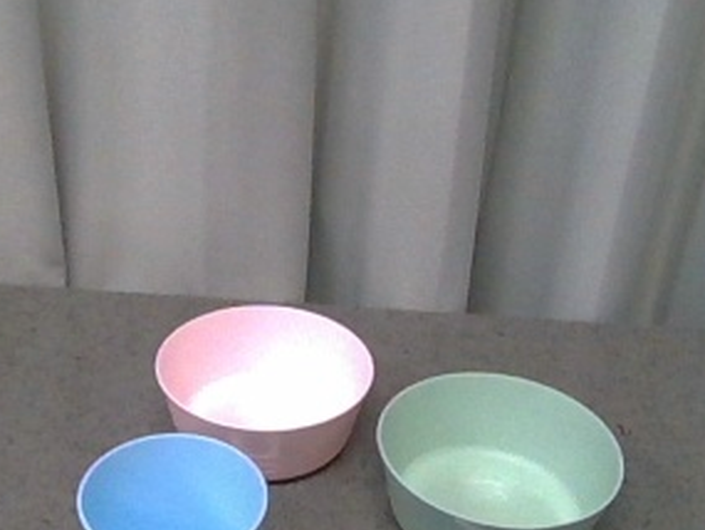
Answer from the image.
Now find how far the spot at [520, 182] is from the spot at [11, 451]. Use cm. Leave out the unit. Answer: 37.9
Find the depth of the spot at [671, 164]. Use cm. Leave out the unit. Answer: 69.1
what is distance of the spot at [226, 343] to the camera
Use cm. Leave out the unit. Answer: 58.7
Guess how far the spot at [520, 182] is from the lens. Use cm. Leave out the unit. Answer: 69.1
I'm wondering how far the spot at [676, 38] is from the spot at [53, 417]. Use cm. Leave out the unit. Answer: 43.3
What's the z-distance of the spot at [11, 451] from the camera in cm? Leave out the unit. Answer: 52.8
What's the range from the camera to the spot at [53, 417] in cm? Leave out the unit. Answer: 55.7
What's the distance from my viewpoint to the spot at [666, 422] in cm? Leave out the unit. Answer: 60.1
